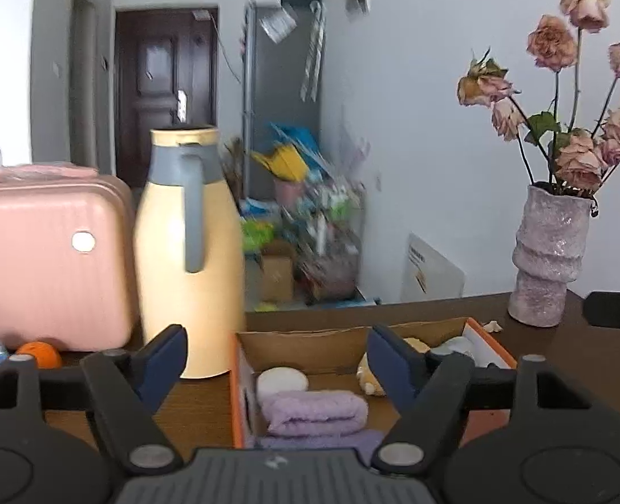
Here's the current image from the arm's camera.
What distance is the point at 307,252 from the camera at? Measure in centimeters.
237 centimetres

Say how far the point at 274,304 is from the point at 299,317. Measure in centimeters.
161 centimetres

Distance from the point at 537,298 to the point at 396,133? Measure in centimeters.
127 centimetres

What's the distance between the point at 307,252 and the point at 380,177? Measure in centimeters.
64 centimetres

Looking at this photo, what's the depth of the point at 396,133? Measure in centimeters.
178 centimetres

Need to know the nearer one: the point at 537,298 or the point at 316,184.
the point at 537,298

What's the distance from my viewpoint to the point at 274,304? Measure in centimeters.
228 centimetres

